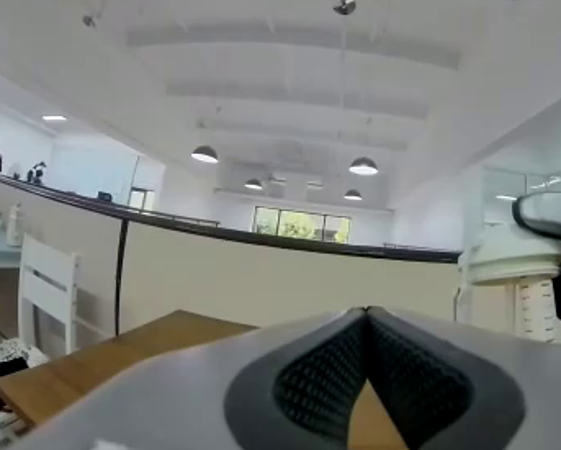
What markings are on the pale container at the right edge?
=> Short dark lines, like a measuring scale
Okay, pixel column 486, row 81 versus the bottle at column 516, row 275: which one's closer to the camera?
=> the bottle at column 516, row 275
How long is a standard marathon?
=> About 42.2 kilometres
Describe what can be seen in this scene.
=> The view looks up across a bright indoor space with a white ceiling, hanging dome lamps and a window showing greenery. A beige partition runs across the middle, with a white chair and a brown wooden surface at the left. A grey and black gripper fills the bottom, and a pale container with a wide rim stands at the right.
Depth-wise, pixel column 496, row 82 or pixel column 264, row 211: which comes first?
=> pixel column 496, row 82
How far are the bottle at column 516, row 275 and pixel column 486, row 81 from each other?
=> about 3.26 metres
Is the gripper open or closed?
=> The gripper is closed, with its fingertips meeting.
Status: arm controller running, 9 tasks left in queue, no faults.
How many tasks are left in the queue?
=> There are 9 tasks left in the queue.
